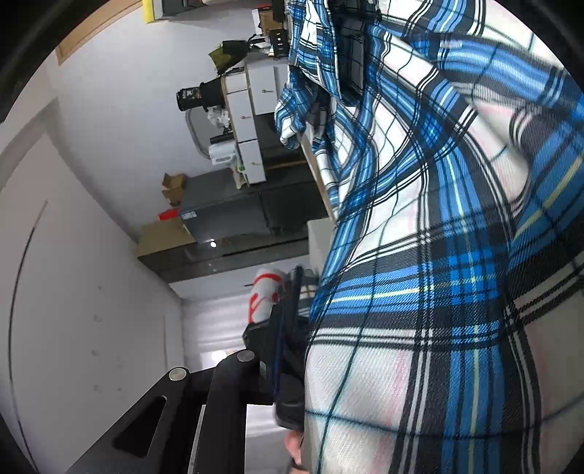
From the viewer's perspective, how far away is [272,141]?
1895 mm

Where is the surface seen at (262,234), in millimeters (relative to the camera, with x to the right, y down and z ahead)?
(-415, -208, 2440)

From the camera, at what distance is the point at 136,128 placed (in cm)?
140.9

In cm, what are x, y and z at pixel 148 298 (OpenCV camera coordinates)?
(-207.9, 61.0, 254.7)

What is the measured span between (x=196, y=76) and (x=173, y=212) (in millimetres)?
1391

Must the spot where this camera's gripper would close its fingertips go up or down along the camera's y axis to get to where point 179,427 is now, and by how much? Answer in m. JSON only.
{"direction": "down", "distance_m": 0.022}

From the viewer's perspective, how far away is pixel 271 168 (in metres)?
1.815

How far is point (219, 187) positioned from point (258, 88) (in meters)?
1.028

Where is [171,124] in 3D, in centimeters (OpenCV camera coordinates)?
(-114.2, -114.6, 152.2)

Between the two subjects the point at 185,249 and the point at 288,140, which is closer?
the point at 288,140

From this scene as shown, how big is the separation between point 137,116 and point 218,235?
1.490 meters

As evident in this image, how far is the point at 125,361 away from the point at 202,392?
2.761 meters

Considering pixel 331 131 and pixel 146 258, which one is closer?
pixel 331 131

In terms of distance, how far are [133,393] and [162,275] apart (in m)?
1.633

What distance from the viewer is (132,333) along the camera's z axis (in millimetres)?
2011

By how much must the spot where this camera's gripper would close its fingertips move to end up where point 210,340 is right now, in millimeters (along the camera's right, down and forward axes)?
(-1420, 1335, 3067)

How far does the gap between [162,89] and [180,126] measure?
416mm

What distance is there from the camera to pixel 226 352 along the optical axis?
10.219ft

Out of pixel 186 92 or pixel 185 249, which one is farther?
pixel 185 249

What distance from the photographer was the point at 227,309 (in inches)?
133.94

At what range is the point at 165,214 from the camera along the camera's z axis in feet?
6.826

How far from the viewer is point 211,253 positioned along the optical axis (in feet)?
8.281

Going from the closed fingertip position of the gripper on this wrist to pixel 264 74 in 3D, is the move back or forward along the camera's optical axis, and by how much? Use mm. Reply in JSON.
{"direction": "forward", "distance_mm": 927}

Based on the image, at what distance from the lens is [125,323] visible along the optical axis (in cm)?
194.3

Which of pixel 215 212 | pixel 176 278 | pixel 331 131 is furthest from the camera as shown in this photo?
pixel 176 278

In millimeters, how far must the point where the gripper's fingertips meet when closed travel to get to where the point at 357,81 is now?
202

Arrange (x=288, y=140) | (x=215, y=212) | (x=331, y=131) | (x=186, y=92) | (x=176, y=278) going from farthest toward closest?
(x=176, y=278)
(x=215, y=212)
(x=186, y=92)
(x=288, y=140)
(x=331, y=131)
